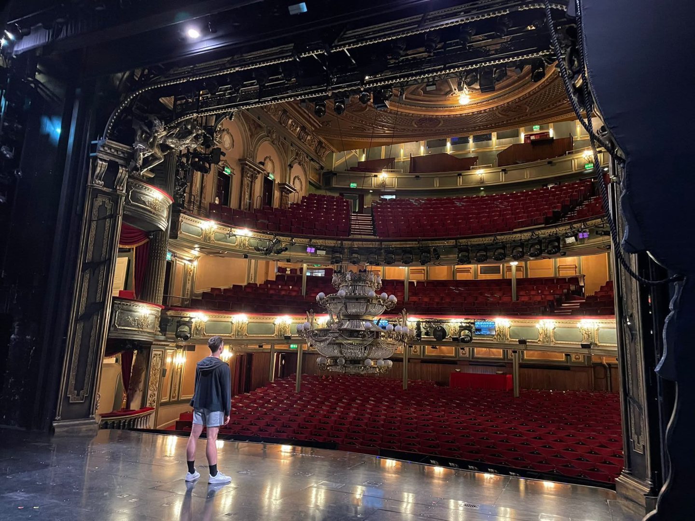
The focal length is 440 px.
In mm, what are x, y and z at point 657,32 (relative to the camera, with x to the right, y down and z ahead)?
(860, -635, 1227)

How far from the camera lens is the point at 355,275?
5.83 meters

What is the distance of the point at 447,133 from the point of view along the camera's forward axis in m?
17.2

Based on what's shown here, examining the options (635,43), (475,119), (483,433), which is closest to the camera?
(635,43)

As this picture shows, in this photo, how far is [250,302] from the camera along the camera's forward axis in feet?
43.0

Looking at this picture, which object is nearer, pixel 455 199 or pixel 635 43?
pixel 635 43

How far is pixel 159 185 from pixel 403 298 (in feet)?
30.0

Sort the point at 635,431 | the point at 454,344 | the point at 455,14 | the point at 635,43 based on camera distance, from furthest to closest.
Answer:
the point at 454,344 → the point at 455,14 → the point at 635,431 → the point at 635,43

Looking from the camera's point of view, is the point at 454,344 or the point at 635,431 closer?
the point at 635,431

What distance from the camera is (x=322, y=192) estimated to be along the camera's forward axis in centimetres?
2047

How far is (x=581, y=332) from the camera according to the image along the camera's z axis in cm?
1142

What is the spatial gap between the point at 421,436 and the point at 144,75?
6.58 metres

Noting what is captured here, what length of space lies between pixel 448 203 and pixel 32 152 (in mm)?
14355

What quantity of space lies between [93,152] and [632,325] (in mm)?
6460

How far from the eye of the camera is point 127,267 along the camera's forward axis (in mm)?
10617

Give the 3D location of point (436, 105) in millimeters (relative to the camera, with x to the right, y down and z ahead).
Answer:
(3247, -5688, 16188)

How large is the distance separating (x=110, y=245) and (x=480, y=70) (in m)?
5.24

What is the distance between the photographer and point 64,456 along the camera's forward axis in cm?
426

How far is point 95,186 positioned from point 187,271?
7.70m

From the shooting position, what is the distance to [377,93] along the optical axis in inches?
226

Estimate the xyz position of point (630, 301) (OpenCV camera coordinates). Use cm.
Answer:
(227, 33, 355)

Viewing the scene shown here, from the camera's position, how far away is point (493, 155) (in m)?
21.0
